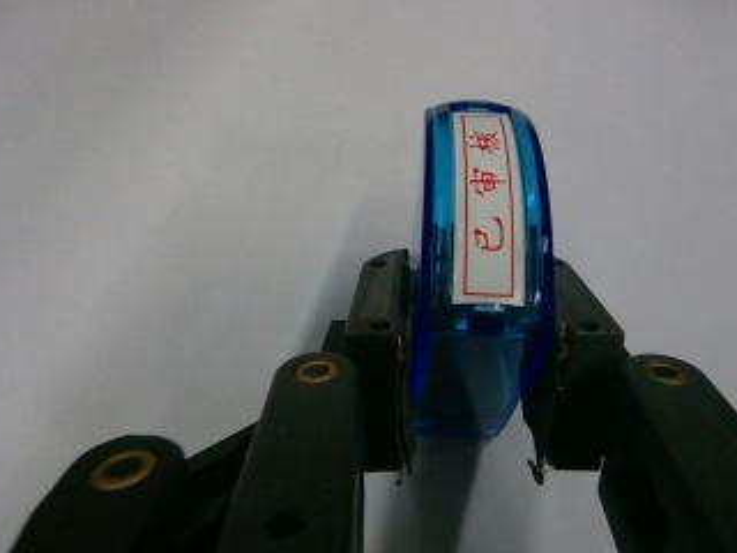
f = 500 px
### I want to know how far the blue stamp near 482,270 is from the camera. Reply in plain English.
The camera depth at the blue stamp near 482,270 is 2.5 in.

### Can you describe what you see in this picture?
A black two-jaw gripper is holding a translucent blue plastic object with a white label bearing red Chinese characters, against a plain pale background.

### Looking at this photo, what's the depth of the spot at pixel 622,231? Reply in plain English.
In this image, the depth of the spot at pixel 622,231 is roughly 5.8 in.

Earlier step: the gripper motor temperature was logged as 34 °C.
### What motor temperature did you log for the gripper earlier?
The gripper motor temperature was logged as 34 °C.

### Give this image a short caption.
Gripper holding a labelled blue object

